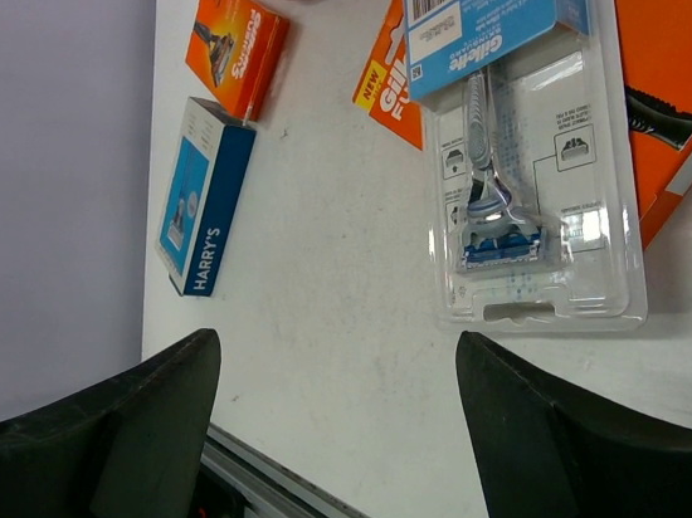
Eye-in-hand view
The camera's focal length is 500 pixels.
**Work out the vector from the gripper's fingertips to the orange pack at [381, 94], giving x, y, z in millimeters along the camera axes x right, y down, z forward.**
(29, -125, 150)

